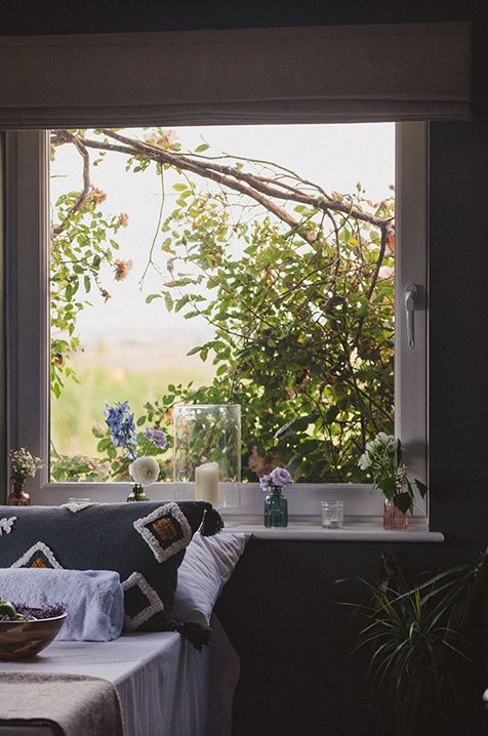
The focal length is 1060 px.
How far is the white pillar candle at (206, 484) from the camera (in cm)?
351.0
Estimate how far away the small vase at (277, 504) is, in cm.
352.5
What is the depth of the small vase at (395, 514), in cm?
348.4
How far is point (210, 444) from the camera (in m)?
3.61
